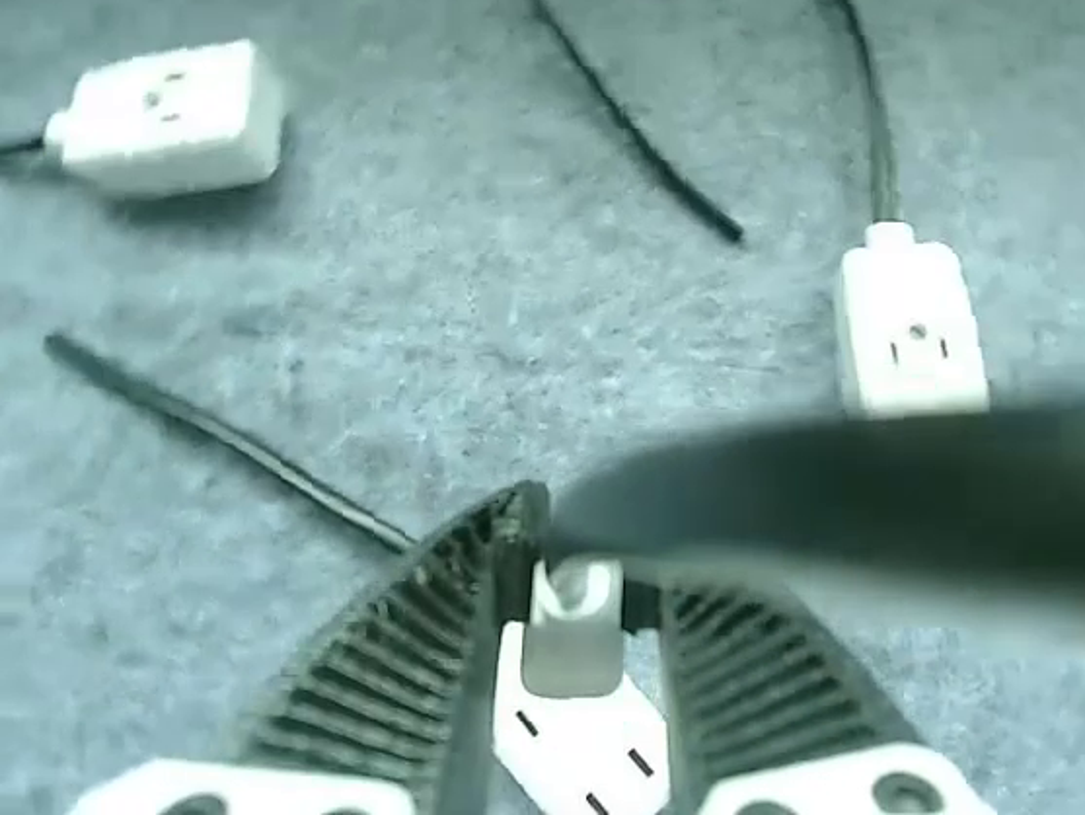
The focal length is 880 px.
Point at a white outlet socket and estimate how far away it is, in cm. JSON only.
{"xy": [906, 338], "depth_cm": 21.0}
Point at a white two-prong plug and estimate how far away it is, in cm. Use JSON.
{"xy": [569, 669], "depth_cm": 11.1}
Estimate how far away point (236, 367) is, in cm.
22.1
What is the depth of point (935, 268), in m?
0.217
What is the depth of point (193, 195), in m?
0.235
